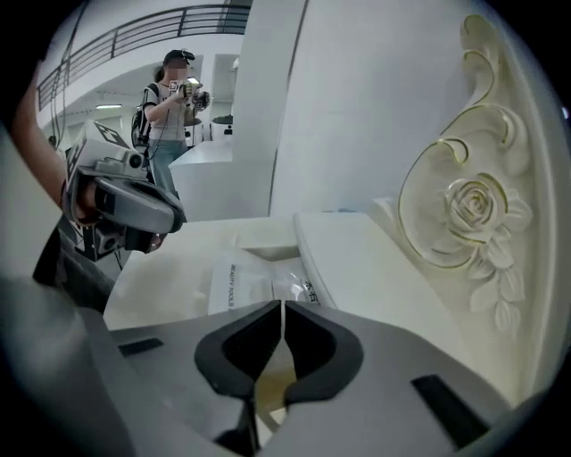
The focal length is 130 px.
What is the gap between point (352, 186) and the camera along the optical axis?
0.257 m

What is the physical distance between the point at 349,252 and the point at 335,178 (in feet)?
0.771

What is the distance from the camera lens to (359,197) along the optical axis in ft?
0.794

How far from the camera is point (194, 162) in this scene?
606 mm

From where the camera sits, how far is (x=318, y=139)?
34.4 cm

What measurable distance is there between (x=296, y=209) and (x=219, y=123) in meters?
1.809

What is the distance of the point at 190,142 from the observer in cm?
132.8

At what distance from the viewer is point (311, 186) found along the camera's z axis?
410mm

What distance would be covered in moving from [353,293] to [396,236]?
114 mm

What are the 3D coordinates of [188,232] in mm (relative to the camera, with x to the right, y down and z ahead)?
(-190, 1, 234)

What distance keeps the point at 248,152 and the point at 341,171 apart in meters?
0.562

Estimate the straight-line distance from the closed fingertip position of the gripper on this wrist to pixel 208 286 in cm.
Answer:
11.9

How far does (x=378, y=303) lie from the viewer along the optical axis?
9.0 cm

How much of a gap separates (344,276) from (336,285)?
14mm

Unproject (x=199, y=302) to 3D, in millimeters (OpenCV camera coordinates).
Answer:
(-112, 92, 147)

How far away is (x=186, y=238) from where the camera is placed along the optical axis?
22.1 centimetres

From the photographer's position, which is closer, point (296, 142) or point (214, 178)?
point (296, 142)

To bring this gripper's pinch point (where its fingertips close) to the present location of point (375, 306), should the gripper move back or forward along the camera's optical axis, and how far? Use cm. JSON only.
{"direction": "back", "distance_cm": 1.9}

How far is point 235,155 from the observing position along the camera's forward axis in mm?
637

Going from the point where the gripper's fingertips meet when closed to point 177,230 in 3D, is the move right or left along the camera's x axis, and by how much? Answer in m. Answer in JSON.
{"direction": "left", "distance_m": 0.094}

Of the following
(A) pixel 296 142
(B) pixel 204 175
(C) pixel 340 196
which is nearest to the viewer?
(C) pixel 340 196

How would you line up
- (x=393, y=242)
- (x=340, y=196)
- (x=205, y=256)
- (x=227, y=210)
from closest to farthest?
1. (x=393, y=242)
2. (x=205, y=256)
3. (x=340, y=196)
4. (x=227, y=210)

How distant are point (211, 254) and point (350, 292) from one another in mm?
207

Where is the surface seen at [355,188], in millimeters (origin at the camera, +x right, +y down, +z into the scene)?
(144, -88, 251)

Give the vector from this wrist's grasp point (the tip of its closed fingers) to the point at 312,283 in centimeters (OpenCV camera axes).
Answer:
(3.0, -1.0, 0.0)

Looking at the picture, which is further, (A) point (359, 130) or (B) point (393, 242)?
(A) point (359, 130)

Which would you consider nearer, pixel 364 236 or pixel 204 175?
pixel 364 236
